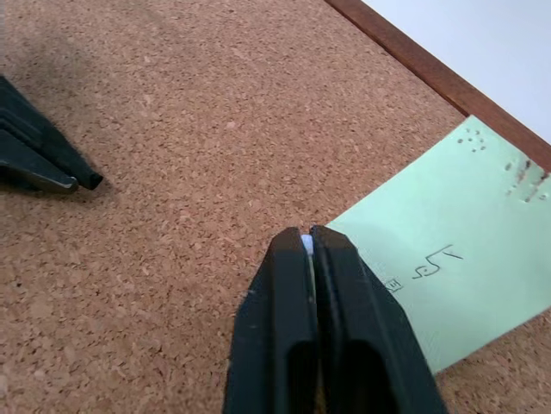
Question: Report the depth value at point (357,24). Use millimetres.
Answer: 181 mm.

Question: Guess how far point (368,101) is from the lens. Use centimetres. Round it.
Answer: 15 cm.

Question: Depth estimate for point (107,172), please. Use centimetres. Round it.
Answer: 12 cm.

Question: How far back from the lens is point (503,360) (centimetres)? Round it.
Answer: 10 cm.

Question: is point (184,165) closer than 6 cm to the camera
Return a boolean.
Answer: False

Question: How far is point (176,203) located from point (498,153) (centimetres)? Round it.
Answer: 11 cm.

